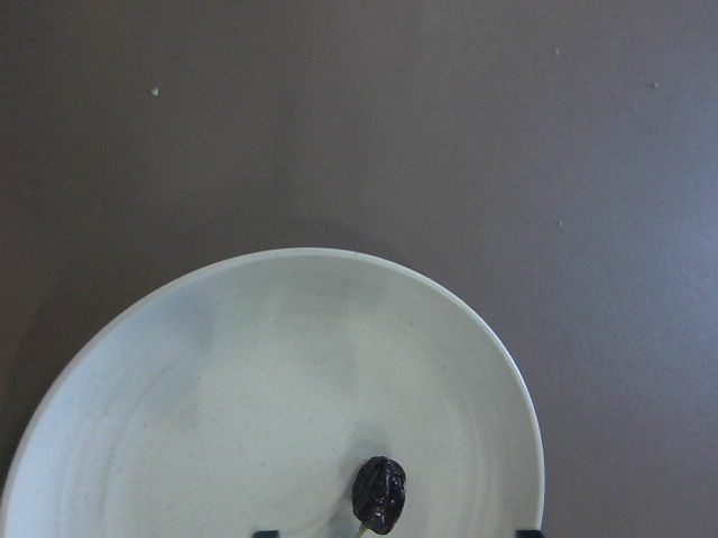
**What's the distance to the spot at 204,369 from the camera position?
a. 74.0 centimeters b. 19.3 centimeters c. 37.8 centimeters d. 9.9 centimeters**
b.

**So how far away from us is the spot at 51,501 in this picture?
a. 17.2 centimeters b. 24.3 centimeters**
a.

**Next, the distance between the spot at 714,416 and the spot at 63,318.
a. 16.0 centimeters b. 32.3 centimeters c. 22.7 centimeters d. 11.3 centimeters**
b.

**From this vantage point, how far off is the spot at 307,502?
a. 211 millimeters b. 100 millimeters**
a.

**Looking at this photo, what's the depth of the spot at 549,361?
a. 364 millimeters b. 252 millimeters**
b.

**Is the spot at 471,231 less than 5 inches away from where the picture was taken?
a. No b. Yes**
a.

